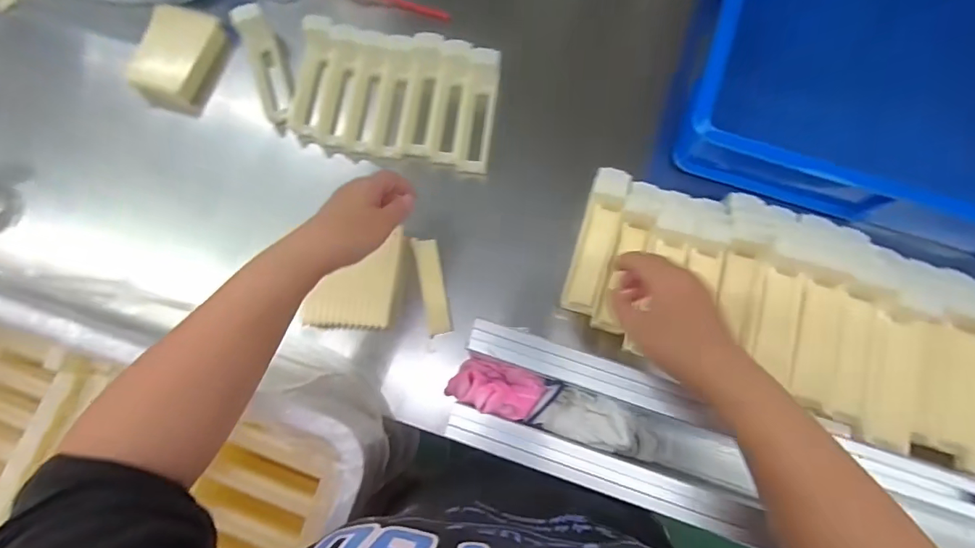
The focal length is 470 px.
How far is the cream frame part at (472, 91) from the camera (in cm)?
57.1
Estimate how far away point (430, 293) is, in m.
0.528
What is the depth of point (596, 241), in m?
0.496
